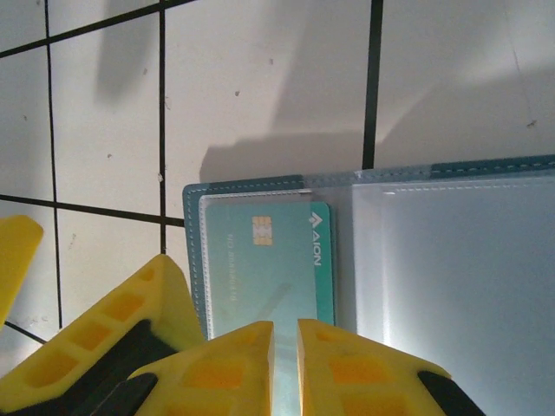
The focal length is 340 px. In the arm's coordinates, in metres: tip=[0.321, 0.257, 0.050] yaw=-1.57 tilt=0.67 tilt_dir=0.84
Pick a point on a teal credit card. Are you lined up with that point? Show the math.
Teal credit card: at (269, 269)
Spot straight below the gripper: (333, 304)
Offset right in the picture: about -0.027 m
Offset up in the picture: about 0.010 m
Picture right, in the arm's axes = (cos(yaw), sin(yaw)) = (cos(-1.57), sin(-1.57)) = (0.001, -1.000)
Picture up, in the arm's axes = (-sin(yaw), cos(yaw)) = (1.000, 0.001)
Move = offset right * picture right + offset up * picture up = -0.027 * (0.001, -1.000) + 0.010 * (1.000, 0.001) = (0.010, 0.027) m
Target = tip + move = (0.321, 0.257) + (0.010, 0.027) = (0.331, 0.284) m
Distance to move = sqrt(0.010^2 + 0.027^2) = 0.029 m
Lined up (within 0.02 m)? 0.029 >= 0.02, so no
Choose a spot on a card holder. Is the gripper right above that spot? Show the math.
Card holder: at (192, 260)
Spot straight below the gripper: (333, 304)
Offset right in the picture: about -0.070 m
Offset up in the picture: about 0.010 m
Picture right, in the arm's axes = (cos(yaw), sin(yaw)) = (cos(-1.57), sin(-1.57)) = (0.001, -1.000)
Picture up, in the arm's axes = (-sin(yaw), cos(yaw)) = (1.000, 0.001)
Move = offset right * picture right + offset up * picture up = -0.070 * (0.001, -1.000) + 0.010 * (1.000, 0.001) = (0.010, 0.070) m
Target = tip + move = (0.321, 0.257) + (0.010, 0.070) = (0.331, 0.327) m
Distance to move = sqrt(0.010^2 + 0.070^2) = 0.071 m
Lined up (within 0.02 m)? 0.071 >= 0.02, so no
